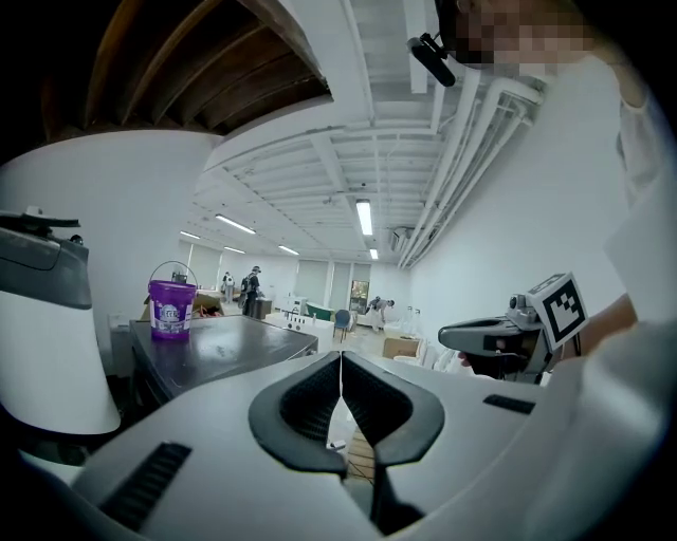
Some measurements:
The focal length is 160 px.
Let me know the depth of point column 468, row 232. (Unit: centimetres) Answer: Approx. 160.3 cm.
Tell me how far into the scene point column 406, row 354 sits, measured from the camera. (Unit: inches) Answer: Approx. 96.1 in.
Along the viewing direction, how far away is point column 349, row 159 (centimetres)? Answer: Approx. 167.0 cm.
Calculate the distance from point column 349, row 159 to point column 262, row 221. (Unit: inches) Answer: Approx. 117.5 in.
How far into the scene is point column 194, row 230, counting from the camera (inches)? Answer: Approx. 158.1 in.
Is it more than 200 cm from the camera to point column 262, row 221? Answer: Yes.
